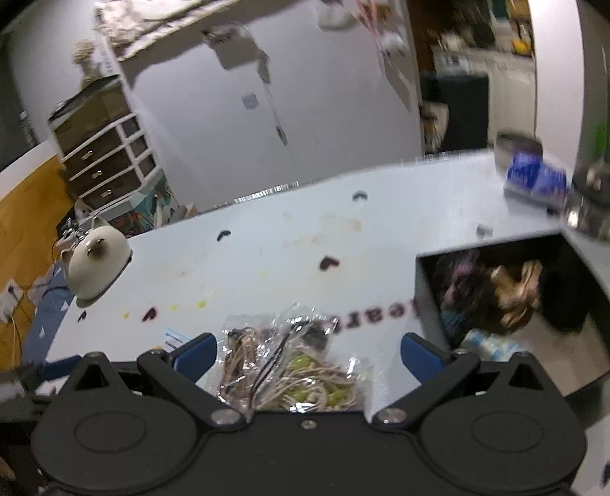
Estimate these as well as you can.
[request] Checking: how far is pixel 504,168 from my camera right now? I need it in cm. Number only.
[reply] 46.8
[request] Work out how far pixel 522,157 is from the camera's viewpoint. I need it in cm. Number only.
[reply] 37.8
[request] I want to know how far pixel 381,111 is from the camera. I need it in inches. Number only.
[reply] 40.1
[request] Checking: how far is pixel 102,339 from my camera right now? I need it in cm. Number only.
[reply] 38.3
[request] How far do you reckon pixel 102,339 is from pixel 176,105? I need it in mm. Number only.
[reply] 974
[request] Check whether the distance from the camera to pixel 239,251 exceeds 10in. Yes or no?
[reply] yes
